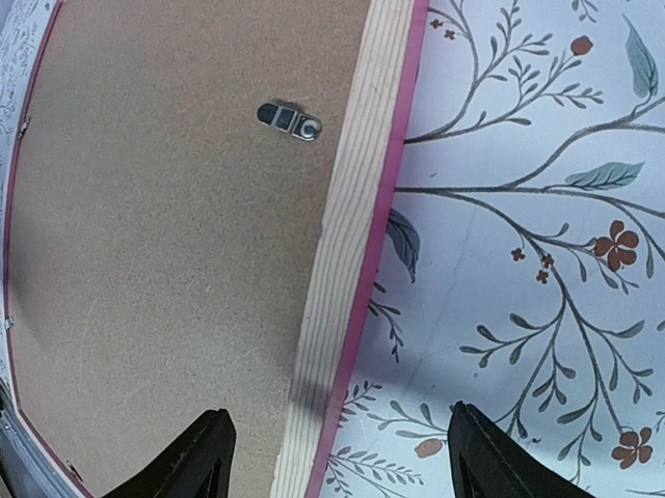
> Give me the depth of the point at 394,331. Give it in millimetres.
115
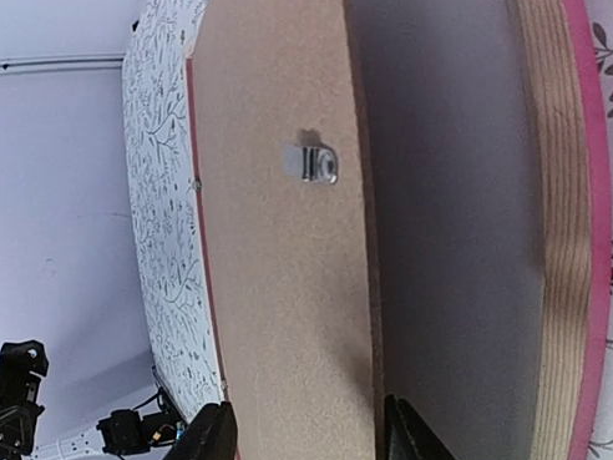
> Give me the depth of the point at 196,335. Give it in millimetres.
510
